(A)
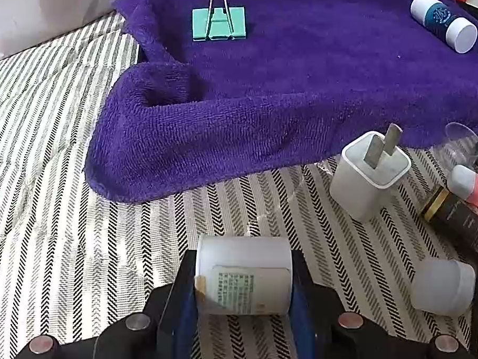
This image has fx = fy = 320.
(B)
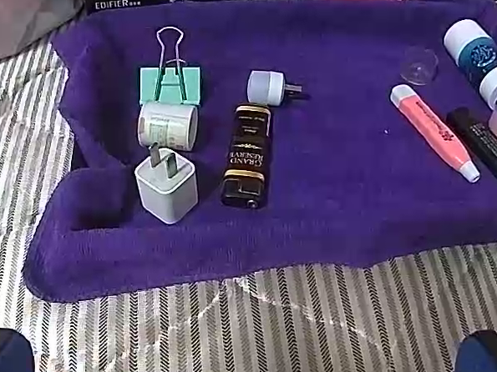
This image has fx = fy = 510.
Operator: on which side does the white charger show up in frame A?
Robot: Right.
